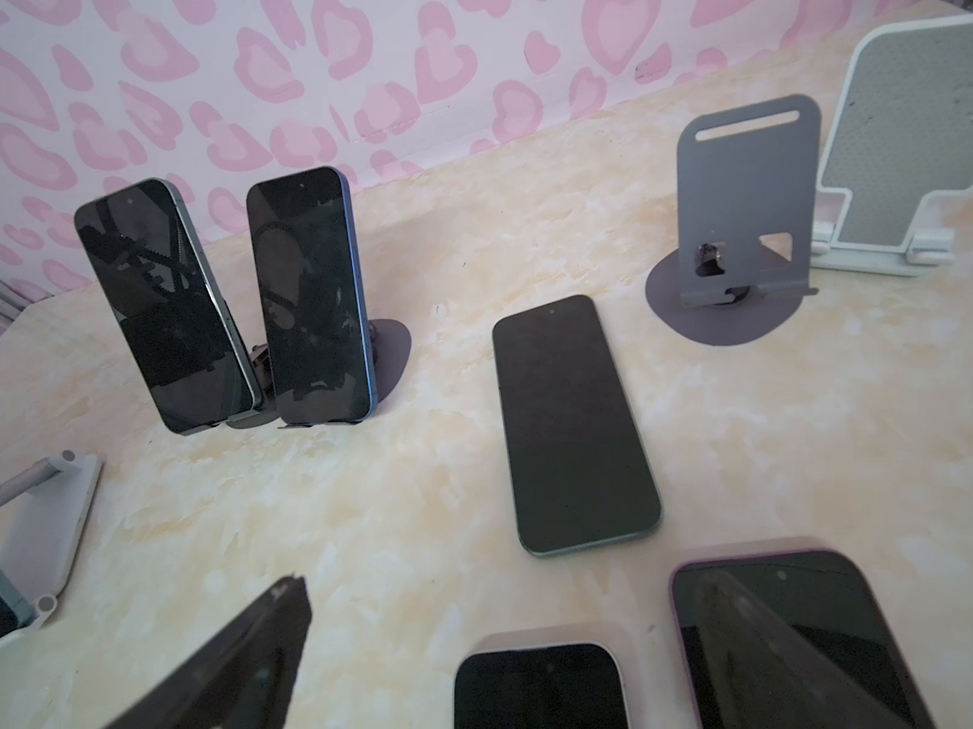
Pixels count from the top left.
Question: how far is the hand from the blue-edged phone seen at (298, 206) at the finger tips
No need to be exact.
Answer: I'd put it at 10 in.

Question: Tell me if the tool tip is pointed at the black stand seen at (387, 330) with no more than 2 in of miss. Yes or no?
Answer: no

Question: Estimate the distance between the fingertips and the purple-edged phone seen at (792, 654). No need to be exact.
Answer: The purple-edged phone seen at (792, 654) is 2 in away.

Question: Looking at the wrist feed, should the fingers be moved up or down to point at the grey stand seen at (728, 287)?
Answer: Up, in its own frame.

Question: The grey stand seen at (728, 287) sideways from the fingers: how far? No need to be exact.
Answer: About 5 in to the right.

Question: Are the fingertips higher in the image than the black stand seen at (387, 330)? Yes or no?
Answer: No.

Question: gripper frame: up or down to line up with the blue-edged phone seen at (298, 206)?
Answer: To aim directly at the blue-edged phone seen at (298, 206), the end effector must shift, in its own frame, up.

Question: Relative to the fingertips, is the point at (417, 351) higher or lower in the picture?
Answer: In the picture, the point at (417, 351) appears higher than the fingertips.

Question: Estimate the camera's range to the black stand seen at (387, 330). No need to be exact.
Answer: Looks like 13 in.

